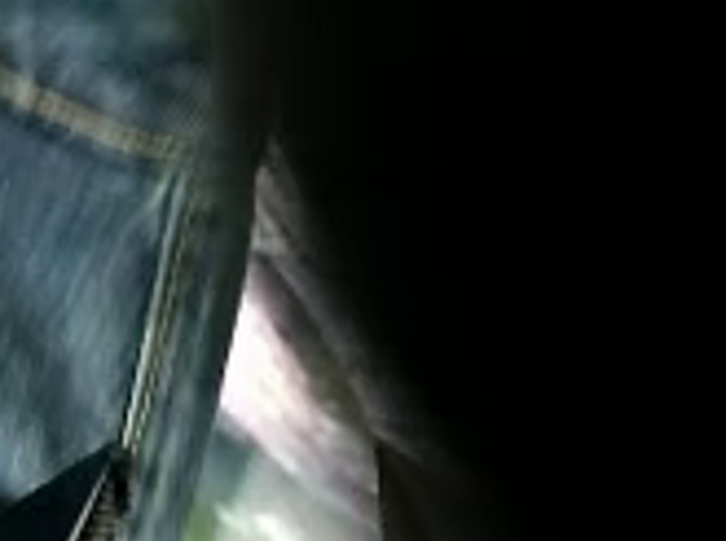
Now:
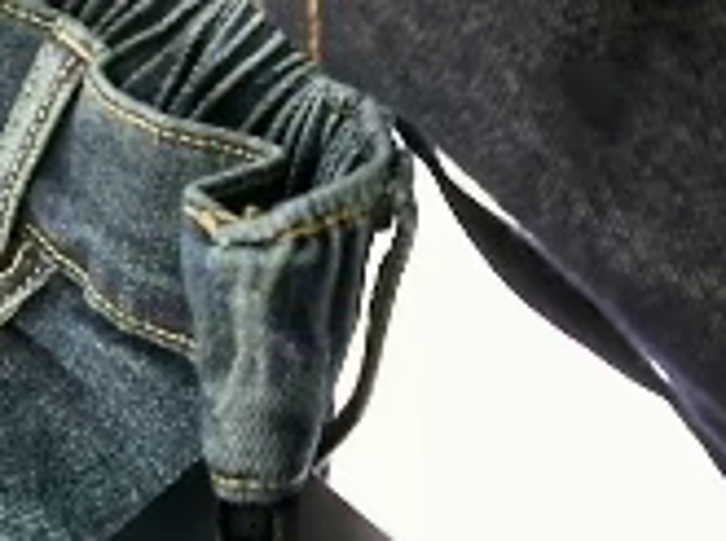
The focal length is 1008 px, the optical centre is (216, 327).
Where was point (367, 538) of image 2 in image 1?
on the gripper
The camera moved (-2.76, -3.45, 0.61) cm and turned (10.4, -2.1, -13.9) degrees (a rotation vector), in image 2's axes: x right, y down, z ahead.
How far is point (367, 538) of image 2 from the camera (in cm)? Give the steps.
Match in image 1: it moves with the camera, so can't triangulate
Depth by eye ≈ 14.6 cm
